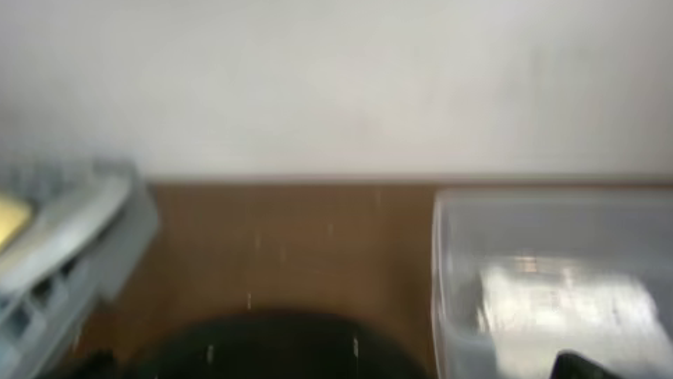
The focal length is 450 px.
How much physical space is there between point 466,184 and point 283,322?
0.331m

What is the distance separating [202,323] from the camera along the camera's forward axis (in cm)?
48.6

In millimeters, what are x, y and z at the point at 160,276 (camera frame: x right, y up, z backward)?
(-221, -110, -562)

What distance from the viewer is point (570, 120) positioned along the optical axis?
0.605 m

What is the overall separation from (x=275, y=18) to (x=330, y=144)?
0.193m

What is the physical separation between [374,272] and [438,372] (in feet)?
0.477

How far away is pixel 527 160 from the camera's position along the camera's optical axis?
25.55 inches

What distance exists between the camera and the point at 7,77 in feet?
2.274

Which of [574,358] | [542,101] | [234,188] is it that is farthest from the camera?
[234,188]

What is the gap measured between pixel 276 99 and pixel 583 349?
1.578ft

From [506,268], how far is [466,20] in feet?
0.975

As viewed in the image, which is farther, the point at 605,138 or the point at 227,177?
the point at 227,177

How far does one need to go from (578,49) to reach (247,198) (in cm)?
48.1

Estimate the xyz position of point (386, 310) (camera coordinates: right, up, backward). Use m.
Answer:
(0.054, -0.131, -0.487)

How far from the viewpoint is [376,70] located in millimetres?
606

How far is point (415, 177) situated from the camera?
0.678 m

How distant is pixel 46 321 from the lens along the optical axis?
0.447 meters

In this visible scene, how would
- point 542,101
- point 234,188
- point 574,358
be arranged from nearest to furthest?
point 574,358 < point 542,101 < point 234,188

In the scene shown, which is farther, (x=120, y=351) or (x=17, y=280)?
(x=120, y=351)

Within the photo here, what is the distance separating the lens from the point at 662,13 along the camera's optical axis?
1.685 ft

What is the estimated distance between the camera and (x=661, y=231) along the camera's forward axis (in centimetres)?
47.1

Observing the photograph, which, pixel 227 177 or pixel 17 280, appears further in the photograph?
pixel 227 177

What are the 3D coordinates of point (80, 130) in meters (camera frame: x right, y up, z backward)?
(-0.418, 0.096, -0.733)
